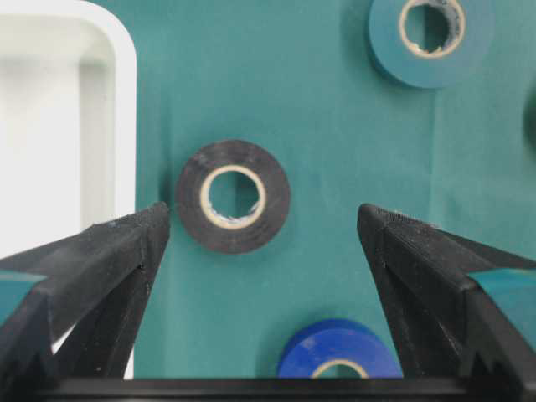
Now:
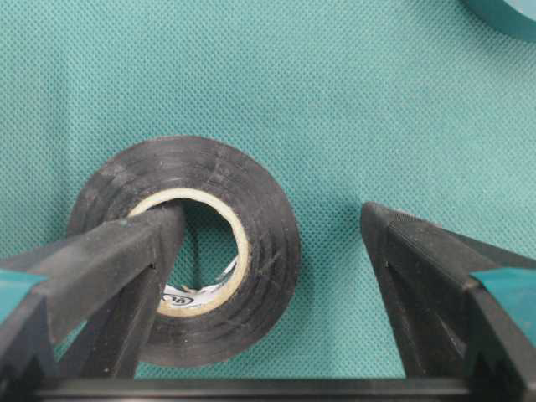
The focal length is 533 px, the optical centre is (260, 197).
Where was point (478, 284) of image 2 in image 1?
on the gripper
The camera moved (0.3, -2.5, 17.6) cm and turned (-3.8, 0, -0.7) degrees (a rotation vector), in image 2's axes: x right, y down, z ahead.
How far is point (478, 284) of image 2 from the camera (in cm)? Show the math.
Same point in image 1: it moves with the camera, so can't triangulate
Estimated depth: about 8.9 cm
